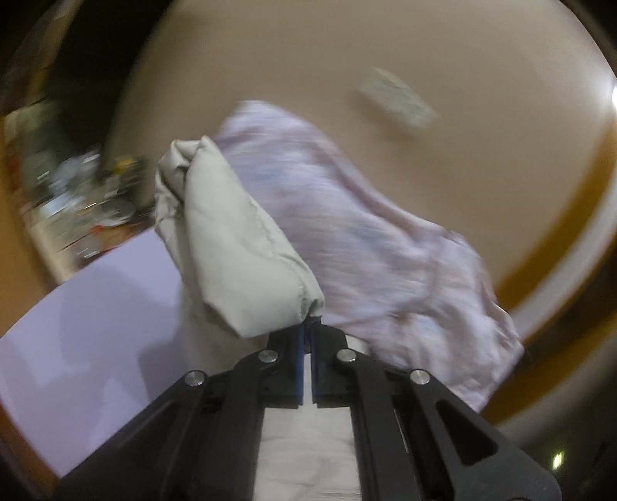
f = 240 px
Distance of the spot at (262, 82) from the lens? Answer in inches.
18.6 inches.
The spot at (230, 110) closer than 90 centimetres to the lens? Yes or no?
yes
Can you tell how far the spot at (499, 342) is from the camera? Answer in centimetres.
It's roughly 52.5 centimetres from the lens.
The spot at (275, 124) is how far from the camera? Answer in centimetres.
About 43.8 centimetres.
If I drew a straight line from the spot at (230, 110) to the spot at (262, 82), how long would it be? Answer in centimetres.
About 11.2 centimetres, straight-line.
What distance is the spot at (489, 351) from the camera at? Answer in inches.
Maybe 19.5 inches.
